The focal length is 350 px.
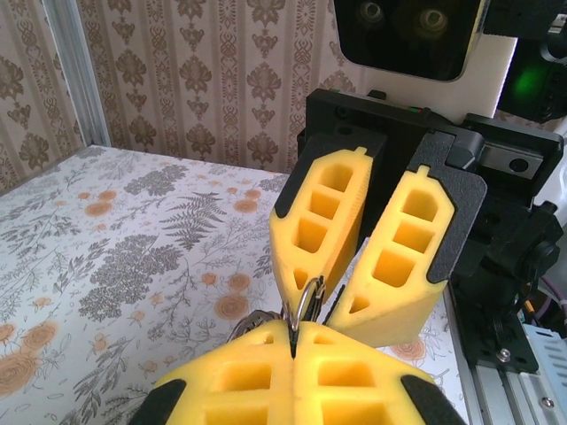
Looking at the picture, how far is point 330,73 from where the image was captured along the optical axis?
62.3 cm

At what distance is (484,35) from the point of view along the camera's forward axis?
0.11m

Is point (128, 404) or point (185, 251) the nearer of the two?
point (128, 404)

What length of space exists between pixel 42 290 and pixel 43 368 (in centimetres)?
11.3

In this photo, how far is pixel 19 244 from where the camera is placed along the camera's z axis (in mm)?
476

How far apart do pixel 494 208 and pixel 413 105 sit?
54 millimetres

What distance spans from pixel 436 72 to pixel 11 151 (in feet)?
2.46

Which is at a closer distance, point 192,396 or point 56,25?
point 192,396

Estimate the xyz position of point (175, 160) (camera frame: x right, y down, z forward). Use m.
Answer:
(-0.229, -0.108, 0.713)

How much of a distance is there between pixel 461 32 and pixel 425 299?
0.259 feet

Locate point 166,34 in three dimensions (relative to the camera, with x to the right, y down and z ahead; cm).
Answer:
(-22.7, -34.0, 64.9)

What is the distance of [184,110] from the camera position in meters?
0.73

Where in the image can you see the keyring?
[310,299]

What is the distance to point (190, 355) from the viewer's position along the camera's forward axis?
0.35 meters

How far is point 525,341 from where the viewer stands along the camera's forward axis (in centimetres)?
38.2

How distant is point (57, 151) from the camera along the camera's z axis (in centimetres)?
71.7

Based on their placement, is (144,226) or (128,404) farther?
(144,226)

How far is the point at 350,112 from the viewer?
0.14 metres
